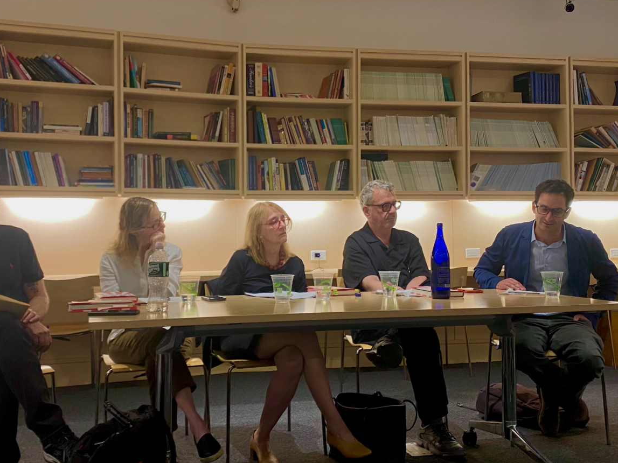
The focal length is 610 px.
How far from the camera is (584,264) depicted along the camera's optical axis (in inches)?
121

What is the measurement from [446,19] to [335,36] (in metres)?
0.97

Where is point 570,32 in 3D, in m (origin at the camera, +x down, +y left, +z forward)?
(-1.73, -2.27, 5.38)

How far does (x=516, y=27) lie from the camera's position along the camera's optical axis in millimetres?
5317

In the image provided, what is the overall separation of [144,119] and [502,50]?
10.0 ft

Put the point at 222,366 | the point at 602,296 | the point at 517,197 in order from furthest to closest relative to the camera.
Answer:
the point at 517,197
the point at 222,366
the point at 602,296

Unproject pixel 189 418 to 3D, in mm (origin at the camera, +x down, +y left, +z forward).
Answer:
(767, 490, 2506)

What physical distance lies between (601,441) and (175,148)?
3.41 m

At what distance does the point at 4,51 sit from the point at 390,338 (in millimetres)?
3307

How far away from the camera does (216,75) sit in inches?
182

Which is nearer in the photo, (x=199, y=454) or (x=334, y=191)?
(x=199, y=454)

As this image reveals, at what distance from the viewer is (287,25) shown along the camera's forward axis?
494 centimetres

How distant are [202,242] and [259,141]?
0.91 m

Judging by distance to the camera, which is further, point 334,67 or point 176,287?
point 334,67

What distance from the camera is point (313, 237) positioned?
501 centimetres

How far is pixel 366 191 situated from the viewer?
3273 mm

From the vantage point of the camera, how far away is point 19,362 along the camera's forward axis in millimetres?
2207

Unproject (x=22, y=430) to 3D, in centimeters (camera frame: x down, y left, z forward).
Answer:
(100, 143, 305)

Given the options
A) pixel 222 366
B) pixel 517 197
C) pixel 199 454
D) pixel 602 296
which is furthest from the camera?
pixel 517 197

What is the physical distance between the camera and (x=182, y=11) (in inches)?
186

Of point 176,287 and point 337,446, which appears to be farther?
point 176,287

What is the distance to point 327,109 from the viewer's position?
5.02m

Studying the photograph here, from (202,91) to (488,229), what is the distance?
2638mm
